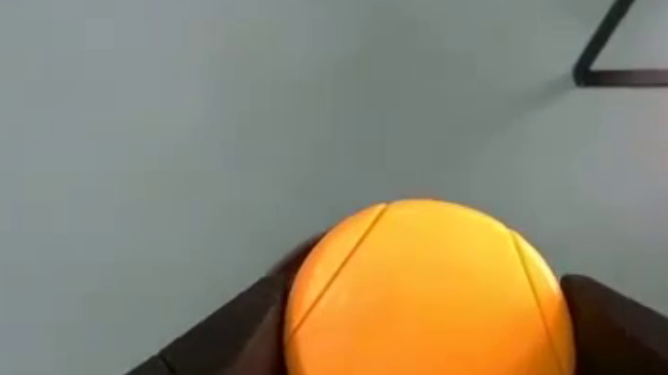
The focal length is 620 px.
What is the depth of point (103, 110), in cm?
28.1
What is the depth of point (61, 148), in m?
0.270
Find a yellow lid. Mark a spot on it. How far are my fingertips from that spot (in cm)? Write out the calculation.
Where the fingertips would meet: pixel (442, 308), depth ≈ 10.9 cm
Yellow lid: pixel (430, 349), depth ≈ 9.3 cm
Forward = object depth - fingertip depth = 9.3 - 10.9 = -1.6 cm
Right of the fingertips ≈ -0.3 cm
Down from the fingertips ≈ 0.4 cm
Distance = sqrt(forward^2 + right^2 + down^2) = sqrt((-1.6)^2 + (-0.3)^2 + 0.4^2) = 1.7 cm
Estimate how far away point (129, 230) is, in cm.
25.7
